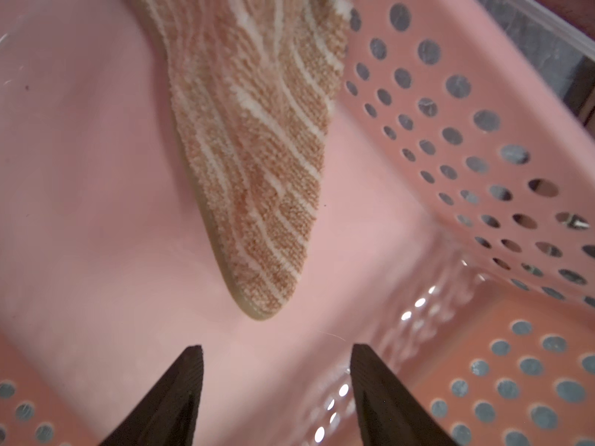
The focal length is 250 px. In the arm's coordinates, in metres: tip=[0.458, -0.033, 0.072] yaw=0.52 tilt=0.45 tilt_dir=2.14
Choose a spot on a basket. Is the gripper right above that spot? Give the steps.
Basket: at (462, 154)
Where the gripper would land: (277, 306)
Error right in the image ≈ 0.076 m
Error up in the image ≈ 0.076 m
Image right, in the arm's axes = (cos(yaw), sin(yaw)) = (cos(0.52), sin(0.52)) = (0.868, 0.497)
Image up, in the arm's axes = (-sin(yaw), cos(yaw)) = (-0.497, 0.868)
Move = error right × image right + error up × image up = 0.076 × (0.868, 0.497) + 0.076 × (-0.497, 0.868) = (0.028, 0.104) m
Goal = tip + move = (0.458, -0.033) + (0.028, 0.104) = (0.486, 0.071) m
Length of the move = √(0.028² + 0.104²) = 0.108 m
Lined up (within 0.02 m)? 0.108 ≥ 0.02, so no
